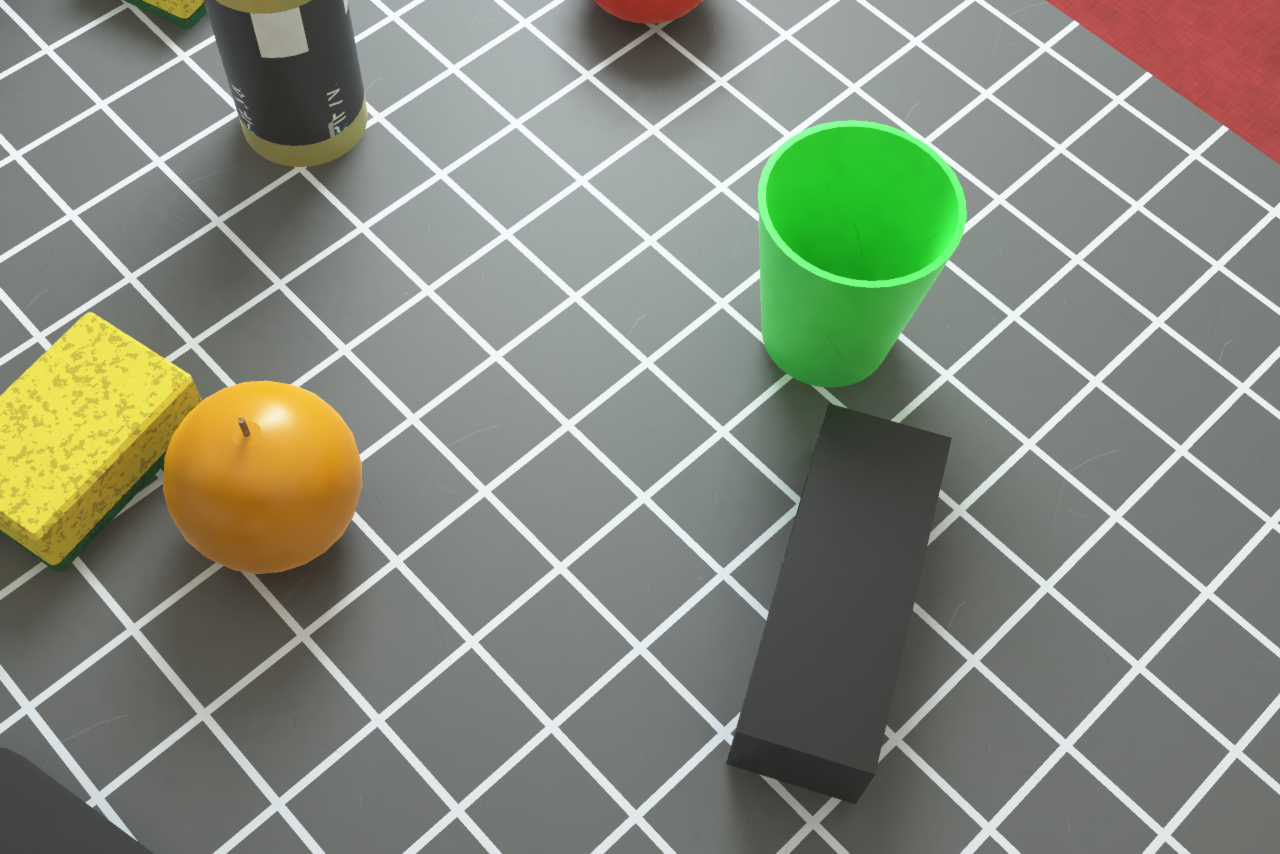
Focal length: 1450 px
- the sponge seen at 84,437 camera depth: 56 centimetres.
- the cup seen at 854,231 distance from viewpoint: 62 centimetres.
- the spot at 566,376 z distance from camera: 62 centimetres.
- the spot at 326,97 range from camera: 64 centimetres.
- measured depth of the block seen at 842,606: 53 centimetres.
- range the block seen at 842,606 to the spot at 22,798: 30 centimetres.
